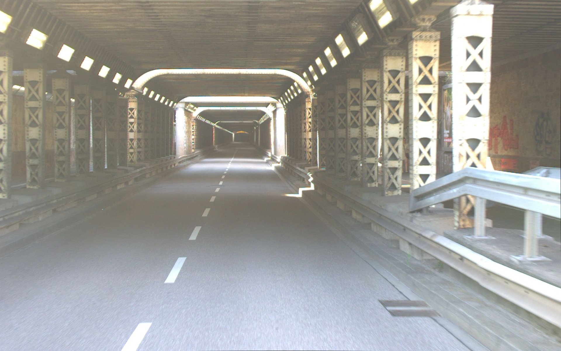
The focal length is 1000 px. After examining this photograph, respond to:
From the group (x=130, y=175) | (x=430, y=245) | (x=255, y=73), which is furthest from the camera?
(x=255, y=73)

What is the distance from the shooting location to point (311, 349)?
8.33 m

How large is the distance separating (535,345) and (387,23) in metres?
11.9

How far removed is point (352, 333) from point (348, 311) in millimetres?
1378

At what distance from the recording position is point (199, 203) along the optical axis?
2914cm

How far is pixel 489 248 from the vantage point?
10725 mm

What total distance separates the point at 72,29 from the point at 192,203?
23.1 ft

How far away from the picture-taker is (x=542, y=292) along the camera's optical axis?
815 cm

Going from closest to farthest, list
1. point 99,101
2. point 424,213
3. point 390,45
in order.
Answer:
point 424,213 → point 390,45 → point 99,101

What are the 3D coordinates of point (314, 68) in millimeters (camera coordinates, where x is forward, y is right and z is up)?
(39019, 1408, 4002)

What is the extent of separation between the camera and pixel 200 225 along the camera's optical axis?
850 inches

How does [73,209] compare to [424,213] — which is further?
[73,209]

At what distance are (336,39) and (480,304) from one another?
1884 cm

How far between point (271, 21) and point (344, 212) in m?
4.90

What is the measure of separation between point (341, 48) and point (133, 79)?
12405 millimetres

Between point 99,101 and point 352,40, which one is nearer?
point 352,40

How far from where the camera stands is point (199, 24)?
81.7 ft

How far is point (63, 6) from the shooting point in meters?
21.0

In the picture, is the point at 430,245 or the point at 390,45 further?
the point at 390,45

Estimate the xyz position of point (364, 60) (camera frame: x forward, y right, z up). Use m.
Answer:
(24.28, 2.07, 2.67)

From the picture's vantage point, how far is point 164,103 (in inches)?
2062

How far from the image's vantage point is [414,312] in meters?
10.6

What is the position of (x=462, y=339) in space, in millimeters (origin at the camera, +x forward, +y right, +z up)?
(8945, 1639, -1481)
